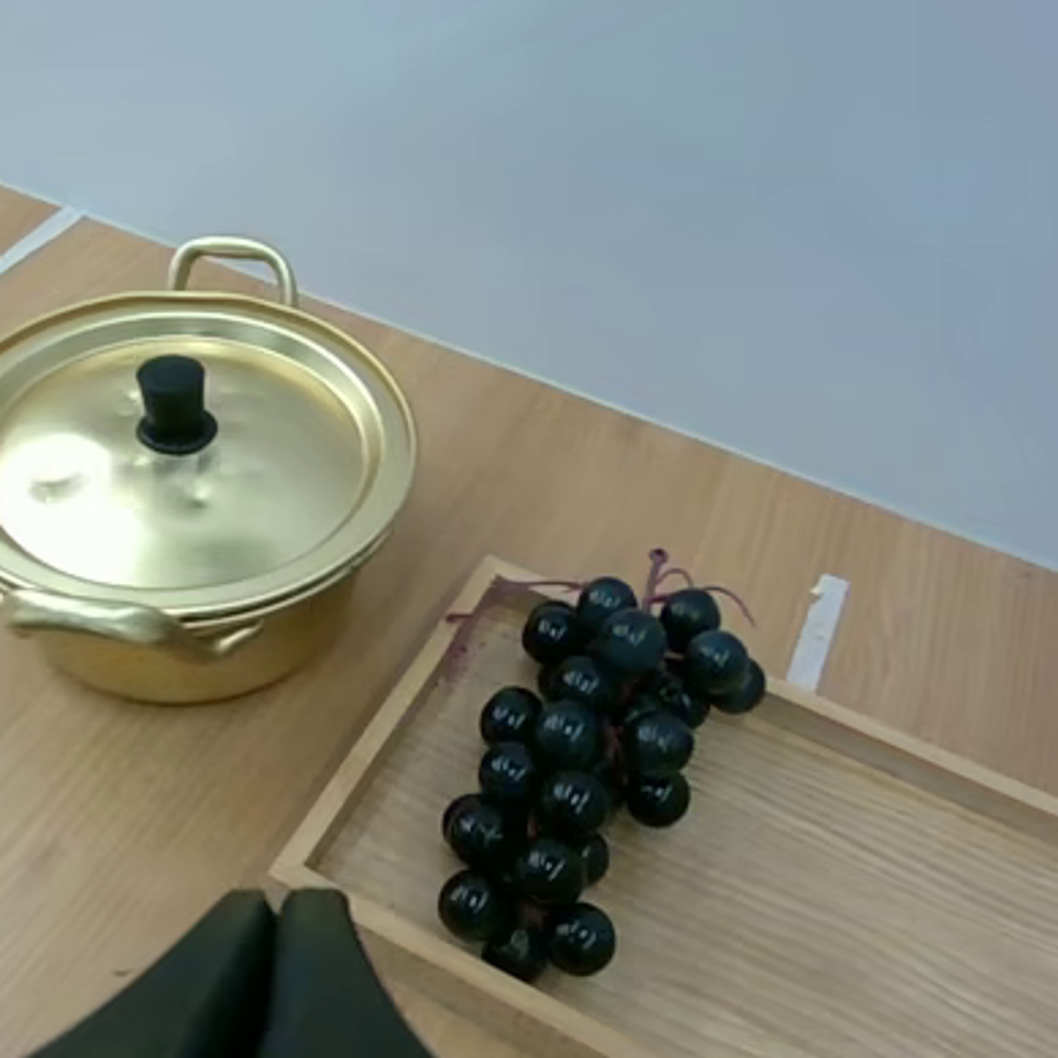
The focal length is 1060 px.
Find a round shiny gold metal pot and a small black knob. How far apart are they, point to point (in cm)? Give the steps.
Round shiny gold metal pot: pixel (246, 654), depth ≈ 36.1 cm
Small black knob: pixel (172, 401), depth ≈ 34.8 cm
Offset in the image plane ≈ 8.7 cm
Depth offset = 36.1 − 34.8 = 1.3 cm
Total distance = √(offset in the image plane² + depth offset²) = √(8.7² + 1.3²) = 8.8 cm
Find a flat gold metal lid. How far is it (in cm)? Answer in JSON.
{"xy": [72, 477], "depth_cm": 35.4}
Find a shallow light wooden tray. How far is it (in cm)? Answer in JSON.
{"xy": [885, 915], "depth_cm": 34.6}
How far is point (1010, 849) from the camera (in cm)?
36.4
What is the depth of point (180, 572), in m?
0.334
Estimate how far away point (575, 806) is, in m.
0.307
